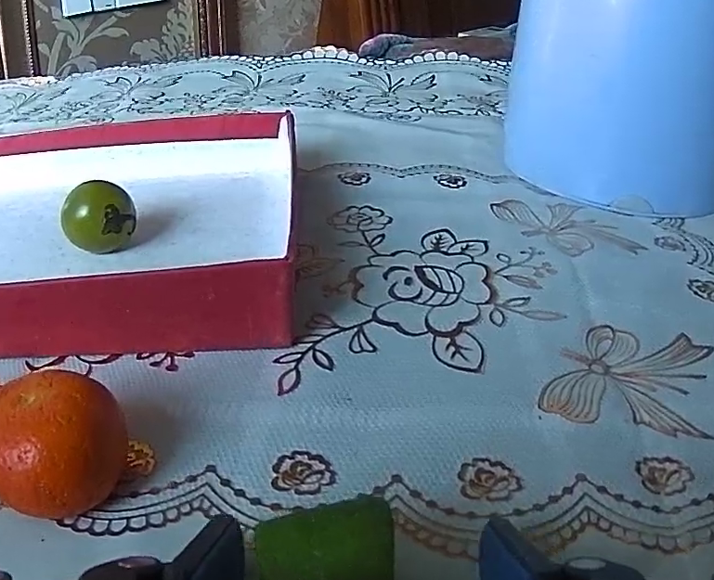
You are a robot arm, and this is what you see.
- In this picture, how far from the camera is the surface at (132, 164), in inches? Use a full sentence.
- Looking through the camera, the surface at (132, 164) is about 15.0 inches away.
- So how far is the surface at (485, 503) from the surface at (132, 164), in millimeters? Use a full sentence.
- Measured point to point, the surface at (485, 503) and the surface at (132, 164) are 293 millimeters apart.
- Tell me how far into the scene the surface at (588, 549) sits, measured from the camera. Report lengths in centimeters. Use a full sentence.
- The surface at (588, 549) has a depth from the camera of 16.2 centimeters.
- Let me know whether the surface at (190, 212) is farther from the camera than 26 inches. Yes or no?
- no
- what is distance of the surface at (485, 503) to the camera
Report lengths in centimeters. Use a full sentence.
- Looking through the camera, the surface at (485, 503) is about 17.7 centimeters away.
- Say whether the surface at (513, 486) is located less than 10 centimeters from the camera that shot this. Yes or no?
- no
